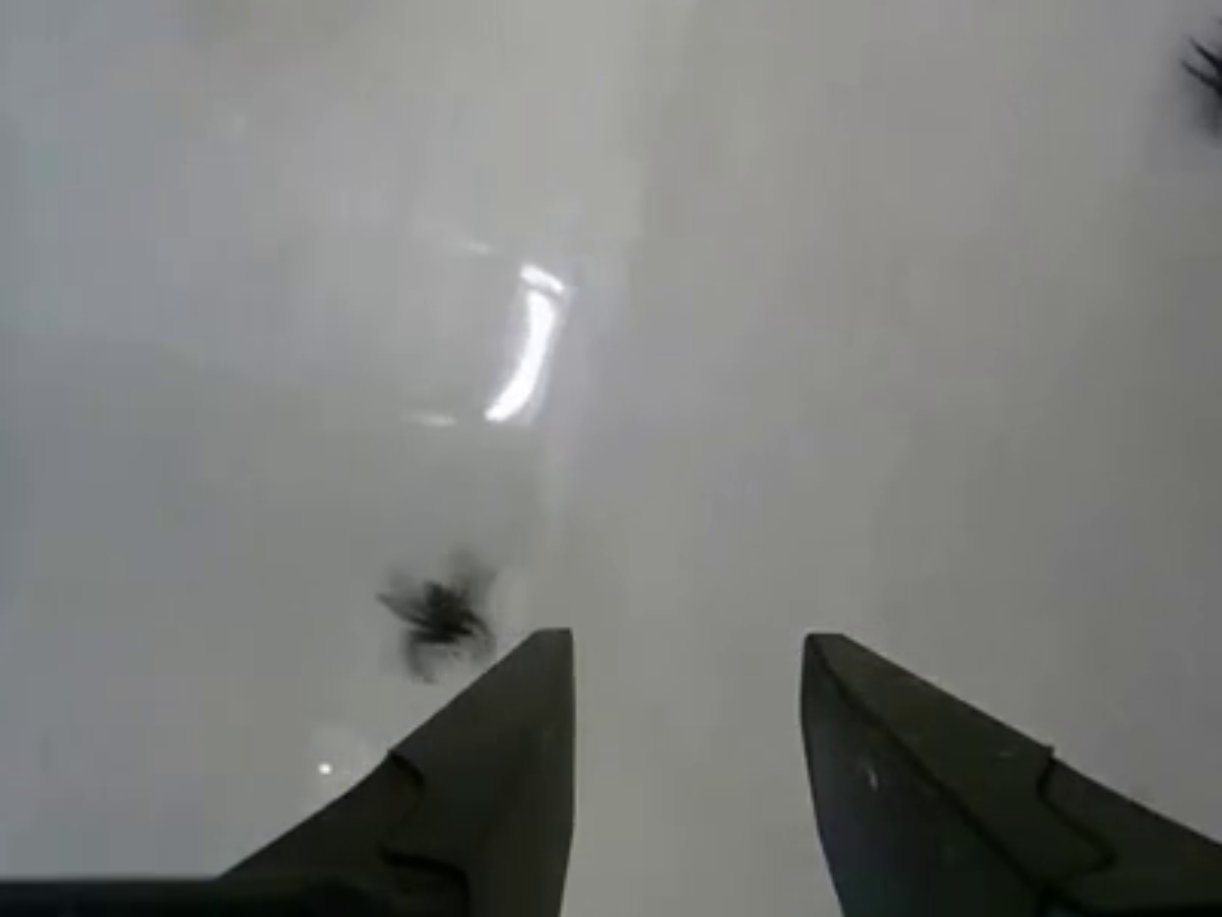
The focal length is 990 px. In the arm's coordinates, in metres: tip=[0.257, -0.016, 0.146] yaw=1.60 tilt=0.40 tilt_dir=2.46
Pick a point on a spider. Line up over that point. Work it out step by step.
Spider: at (434, 604)
Going straight down, the gripper lands at: (489, 550)
Gap right in the picture ≈ -0.014 m
Gap up in the picture ≈ -0.015 m
Picture right, in the arm's axes = (cos(yaw), sin(yaw)) = (cos(1.60), sin(1.60)) = (-0.029, 1.000)
Picture up, in the arm's axes = (-sin(yaw), cos(yaw)) = (-1.000, -0.029)
Move = gap right * picture right + gap up * picture up = -0.014 * (-0.029, 1.000) + (-0.015) * (-1.000, -0.029) = (0.015, -0.014) m
New position = tip + move = (0.257, -0.016) + (0.015, -0.014) = (0.272, -0.030) m
Length of the move = sqrt(0.015^2 + (-0.014)^2) = 0.021 m
Lined up before the move (within 0.02 m)? 0.021 >= 0.02, so no
